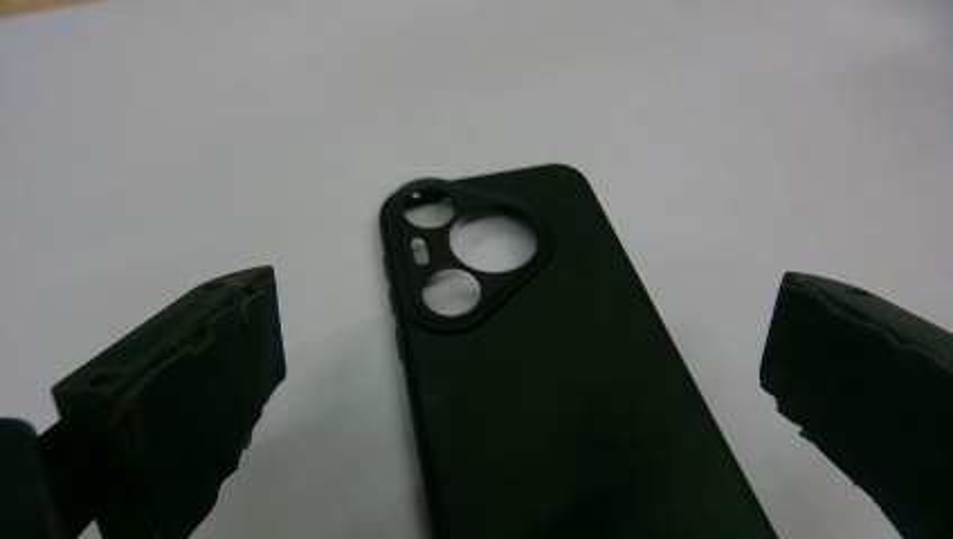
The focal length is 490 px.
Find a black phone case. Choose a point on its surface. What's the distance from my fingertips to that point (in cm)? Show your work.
Where the fingertips would meet: at (521, 298), depth ≈ 11.2 cm
Black phone case: at (574, 448), depth ≈ 11.8 cm
Forward = object depth - fingertip depth = 11.8 - 11.2 = 0.6 cm
Right of the fingertips ≈ 1.3 cm
Down from the fingertips ≈ 3.7 cm
Distance = √(forward² + right² + down²) = √(0.6² + 1.3² + 3.7²) = 4.0 cm
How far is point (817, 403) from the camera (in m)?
0.080
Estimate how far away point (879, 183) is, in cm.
19.0
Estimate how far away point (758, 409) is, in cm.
13.5
